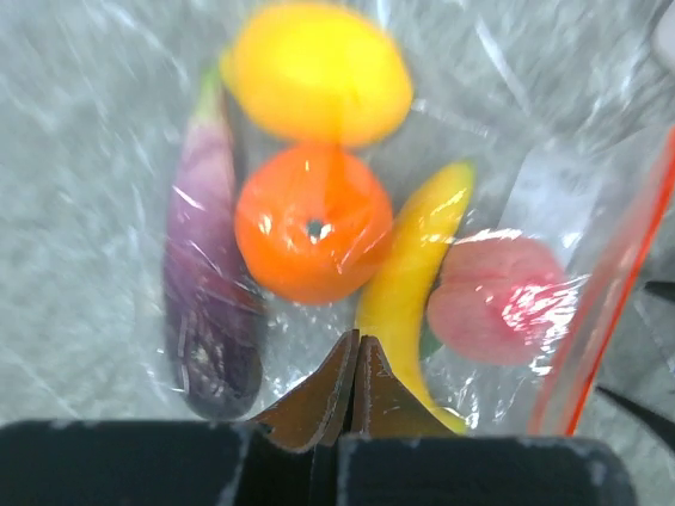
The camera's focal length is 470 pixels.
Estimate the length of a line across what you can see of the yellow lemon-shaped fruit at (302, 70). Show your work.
Physical size ≈ 9.1 cm
Opposite edges: (220, 62), (410, 82)
Size in pixels = sqrt((410 - 220)^2 + (82 - 62)^2) = 191 px
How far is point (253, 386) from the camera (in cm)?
24.0
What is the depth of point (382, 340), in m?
0.25
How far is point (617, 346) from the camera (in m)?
0.31
